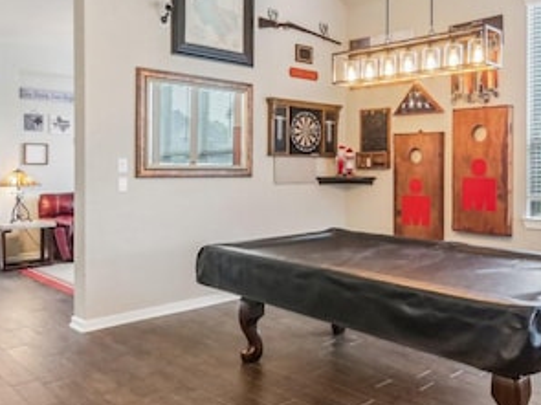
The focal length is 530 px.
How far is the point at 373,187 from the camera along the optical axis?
584cm

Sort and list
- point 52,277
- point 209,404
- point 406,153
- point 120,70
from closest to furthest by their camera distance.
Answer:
1. point 209,404
2. point 120,70
3. point 406,153
4. point 52,277

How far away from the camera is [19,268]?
735 cm

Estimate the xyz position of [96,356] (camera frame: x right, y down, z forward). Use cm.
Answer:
(-111, 101, 395)

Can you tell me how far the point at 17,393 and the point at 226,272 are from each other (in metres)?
1.28

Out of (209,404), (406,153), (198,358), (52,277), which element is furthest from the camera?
(52,277)

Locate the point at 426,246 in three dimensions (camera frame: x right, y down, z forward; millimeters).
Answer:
(1082, 302, 3532)

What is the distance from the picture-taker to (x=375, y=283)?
2.39m

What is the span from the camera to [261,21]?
5307mm

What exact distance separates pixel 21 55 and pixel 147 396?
5989 mm

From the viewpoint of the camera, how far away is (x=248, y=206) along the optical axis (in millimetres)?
5400

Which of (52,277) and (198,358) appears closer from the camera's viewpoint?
(198,358)

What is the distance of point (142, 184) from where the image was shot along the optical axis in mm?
4752

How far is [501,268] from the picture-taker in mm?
2803

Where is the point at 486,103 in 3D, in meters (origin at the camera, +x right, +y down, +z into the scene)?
(2.02, -0.93, 4.60)

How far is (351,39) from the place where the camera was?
6.03m

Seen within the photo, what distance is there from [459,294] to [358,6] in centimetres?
461

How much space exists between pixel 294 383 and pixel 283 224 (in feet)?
8.44

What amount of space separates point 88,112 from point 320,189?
252cm

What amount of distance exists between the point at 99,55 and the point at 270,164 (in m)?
1.88

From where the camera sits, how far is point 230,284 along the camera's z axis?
334 centimetres

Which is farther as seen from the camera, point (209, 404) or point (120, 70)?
point (120, 70)
